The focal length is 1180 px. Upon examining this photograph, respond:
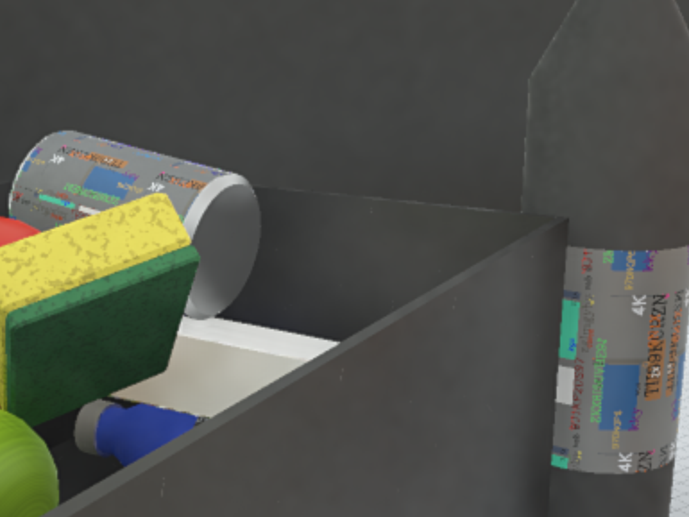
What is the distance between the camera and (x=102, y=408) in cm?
63.6

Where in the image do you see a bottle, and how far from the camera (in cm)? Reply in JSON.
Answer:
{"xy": [621, 233], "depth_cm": 57.3}

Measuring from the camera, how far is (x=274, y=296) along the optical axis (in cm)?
65.2

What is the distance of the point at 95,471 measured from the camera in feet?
2.210

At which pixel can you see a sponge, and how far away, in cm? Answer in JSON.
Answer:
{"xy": [85, 308], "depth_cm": 36.1}

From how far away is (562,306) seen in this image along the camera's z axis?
1.936 ft

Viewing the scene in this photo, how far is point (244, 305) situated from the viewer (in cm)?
66.2

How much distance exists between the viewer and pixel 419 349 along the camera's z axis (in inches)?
16.39
